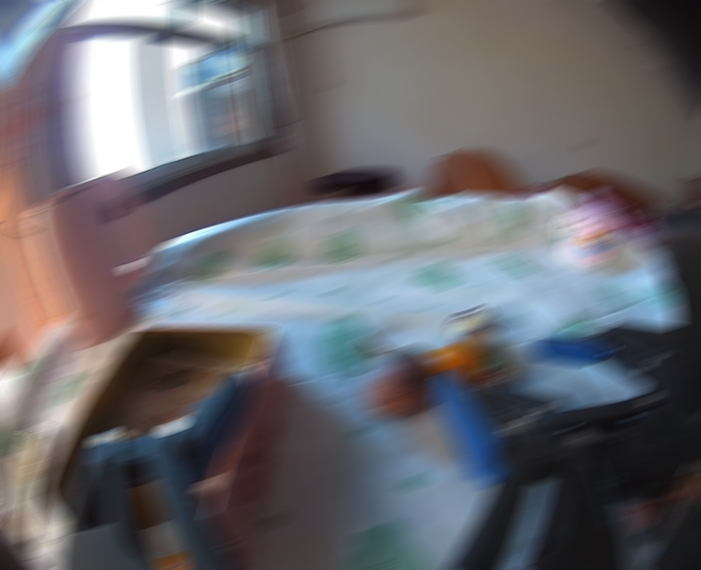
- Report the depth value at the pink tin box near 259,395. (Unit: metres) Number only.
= 0.148
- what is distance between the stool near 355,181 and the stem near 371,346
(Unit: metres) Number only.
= 1.910
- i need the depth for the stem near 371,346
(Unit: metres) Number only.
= 0.168
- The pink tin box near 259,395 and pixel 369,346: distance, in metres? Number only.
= 0.075
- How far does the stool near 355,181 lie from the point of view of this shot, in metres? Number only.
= 1.849
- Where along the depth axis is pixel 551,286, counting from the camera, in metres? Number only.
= 0.264
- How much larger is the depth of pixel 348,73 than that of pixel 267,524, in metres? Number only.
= 1.653
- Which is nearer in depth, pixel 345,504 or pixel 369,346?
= pixel 345,504
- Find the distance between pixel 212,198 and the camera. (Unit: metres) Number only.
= 1.375
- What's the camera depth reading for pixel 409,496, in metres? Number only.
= 0.120
